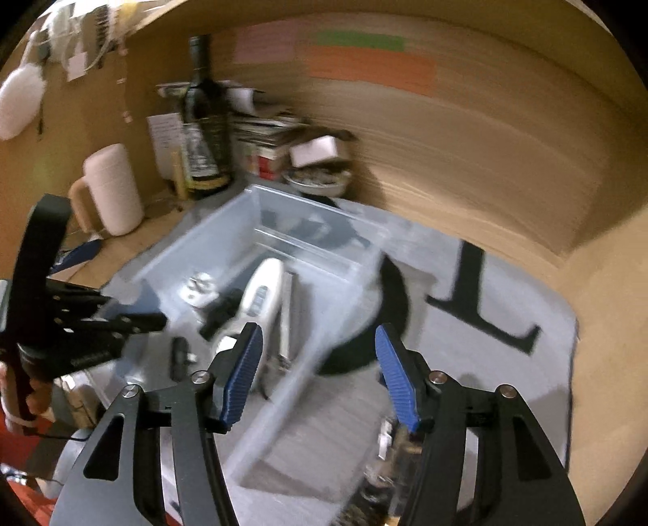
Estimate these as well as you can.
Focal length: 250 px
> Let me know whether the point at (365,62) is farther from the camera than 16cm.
Yes.
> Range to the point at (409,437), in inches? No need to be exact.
6in, roughly.
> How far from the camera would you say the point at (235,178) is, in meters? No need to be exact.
0.37m.
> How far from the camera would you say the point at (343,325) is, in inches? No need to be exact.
Looks like 9in.
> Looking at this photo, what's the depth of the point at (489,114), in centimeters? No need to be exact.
The depth is 24cm.
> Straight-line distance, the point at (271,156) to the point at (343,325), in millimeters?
Best guess: 274mm.
